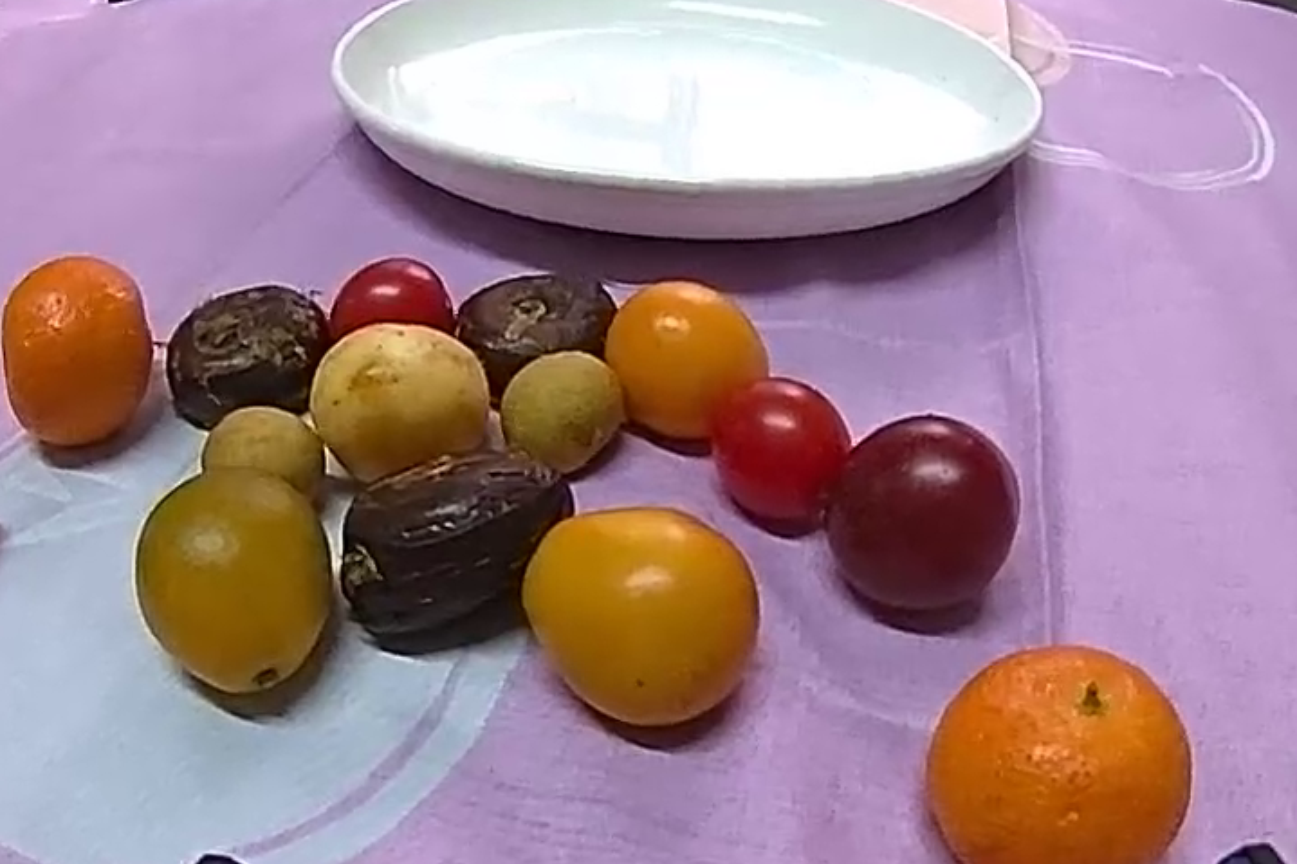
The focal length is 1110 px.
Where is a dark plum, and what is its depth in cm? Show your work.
Position in the image: (922, 514)
Edges: (880, 615), (964, 423)
Span in the image = sqrt((964 - 880)**2 + (615 - 423)**2) = 210 px
Real span ~ 4.1 cm
Depth = focal length * real span / span in the image = 1110 * 4.1 / 210 = 21.7 cm
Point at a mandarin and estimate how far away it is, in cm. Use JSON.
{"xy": [1057, 749], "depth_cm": 16.4}
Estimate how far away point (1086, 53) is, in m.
0.471
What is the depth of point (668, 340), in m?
0.245
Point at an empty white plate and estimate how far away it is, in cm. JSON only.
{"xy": [688, 100], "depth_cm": 40.3}
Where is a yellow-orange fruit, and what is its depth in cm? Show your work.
Position in the image: (643, 614)
Edges: (527, 620), (760, 620)
Span in the image = 760 - 527 = 233 px
Real span ~ 4.0 cm
Depth = focal length * real span / span in the image = 1110 * 4.0 / 233 = 19.1 cm
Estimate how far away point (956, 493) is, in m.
0.206
